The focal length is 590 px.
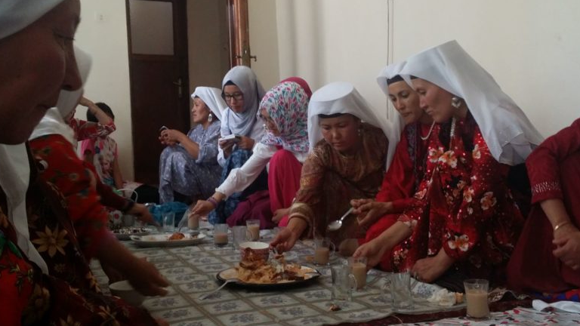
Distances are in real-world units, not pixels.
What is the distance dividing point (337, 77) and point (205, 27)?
362 centimetres

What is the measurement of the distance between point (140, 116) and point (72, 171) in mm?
6270

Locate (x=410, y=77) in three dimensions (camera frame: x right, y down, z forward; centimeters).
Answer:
(53, -38, 257)

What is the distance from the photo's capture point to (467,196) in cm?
214

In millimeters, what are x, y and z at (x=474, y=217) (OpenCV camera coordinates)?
(676, 200, 2124)

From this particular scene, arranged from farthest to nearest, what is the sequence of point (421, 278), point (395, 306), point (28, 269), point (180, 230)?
1. point (180, 230)
2. point (421, 278)
3. point (395, 306)
4. point (28, 269)

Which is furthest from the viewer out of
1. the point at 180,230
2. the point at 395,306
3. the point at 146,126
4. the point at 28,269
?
the point at 146,126

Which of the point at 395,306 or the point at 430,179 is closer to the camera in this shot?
the point at 395,306

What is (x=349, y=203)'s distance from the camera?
305cm

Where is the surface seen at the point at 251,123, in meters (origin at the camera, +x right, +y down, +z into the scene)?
(-0.30, -0.31, 4.54)

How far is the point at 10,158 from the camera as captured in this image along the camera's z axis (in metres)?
1.05

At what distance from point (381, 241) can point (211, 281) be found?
68 centimetres

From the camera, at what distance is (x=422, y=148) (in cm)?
261

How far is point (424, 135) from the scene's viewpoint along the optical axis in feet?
8.53

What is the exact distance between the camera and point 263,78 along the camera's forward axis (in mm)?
6081

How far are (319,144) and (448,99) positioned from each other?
927 millimetres

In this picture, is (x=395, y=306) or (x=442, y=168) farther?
(x=442, y=168)

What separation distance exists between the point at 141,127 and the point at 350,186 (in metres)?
5.14

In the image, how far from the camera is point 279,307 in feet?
6.19

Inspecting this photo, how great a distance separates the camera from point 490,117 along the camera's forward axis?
2135 mm

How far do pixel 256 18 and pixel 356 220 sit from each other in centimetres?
364

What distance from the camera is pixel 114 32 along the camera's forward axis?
18.7 feet
